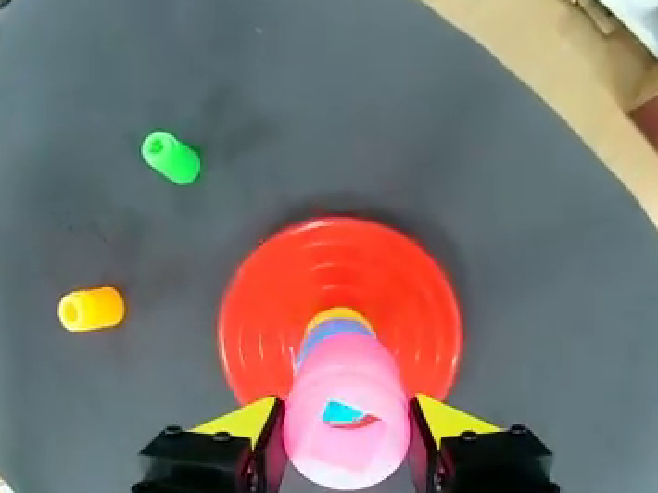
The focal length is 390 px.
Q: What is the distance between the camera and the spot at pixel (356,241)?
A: 26.1 cm
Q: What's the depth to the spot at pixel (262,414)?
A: 10.5 cm
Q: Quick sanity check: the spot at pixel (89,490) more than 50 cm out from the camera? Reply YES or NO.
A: NO
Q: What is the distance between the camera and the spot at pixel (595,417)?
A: 26.6 cm
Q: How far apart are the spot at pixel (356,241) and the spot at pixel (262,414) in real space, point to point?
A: 16.9 cm
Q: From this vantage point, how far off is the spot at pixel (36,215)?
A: 30.0 cm
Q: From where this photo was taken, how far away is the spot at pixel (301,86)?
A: 29.7 cm
